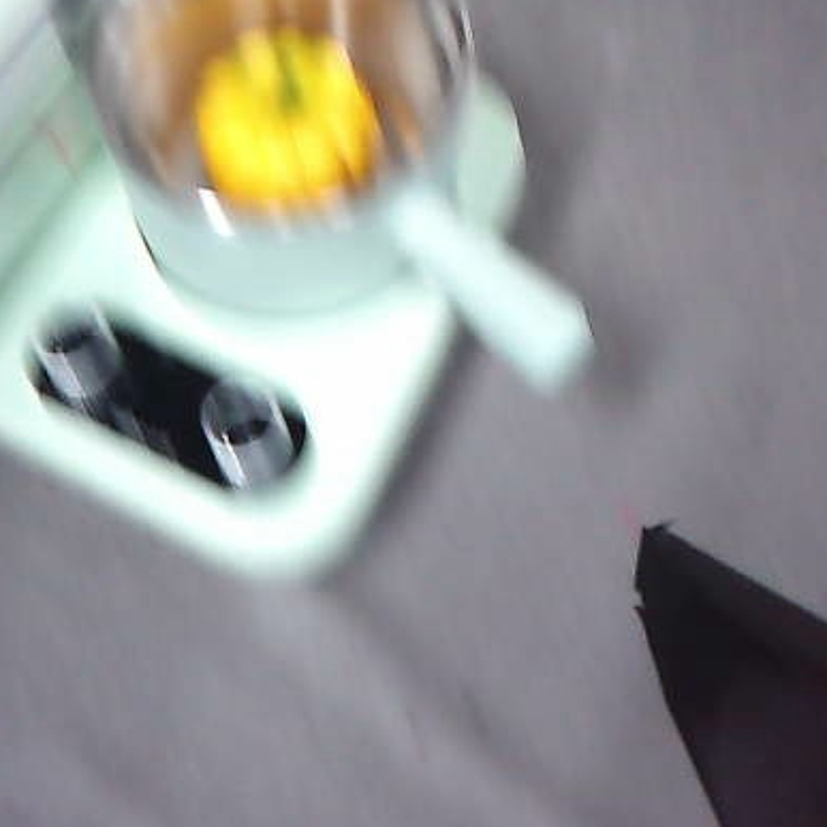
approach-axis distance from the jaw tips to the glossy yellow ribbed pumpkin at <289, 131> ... 0.315 meters
